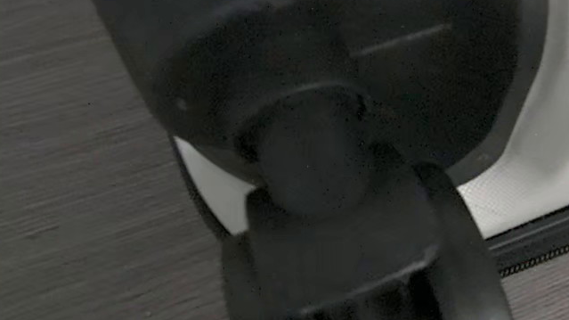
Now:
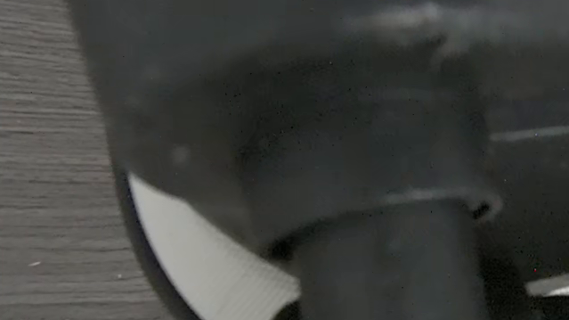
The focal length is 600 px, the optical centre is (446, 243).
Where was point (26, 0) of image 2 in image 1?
[22, 129]
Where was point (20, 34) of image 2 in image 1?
[25, 157]
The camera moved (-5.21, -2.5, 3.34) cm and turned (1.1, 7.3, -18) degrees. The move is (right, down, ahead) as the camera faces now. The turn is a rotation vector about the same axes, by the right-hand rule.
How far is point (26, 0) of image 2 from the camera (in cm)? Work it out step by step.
In image 1: (22, 129)
Lens distortion: small, but non-square pixels can throw off triangulation
Depth: about 22.7 cm
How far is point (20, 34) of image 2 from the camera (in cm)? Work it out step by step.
In image 1: (25, 157)
Lens distortion: small, but non-square pixels can throw off triangulation
Depth: about 22.3 cm
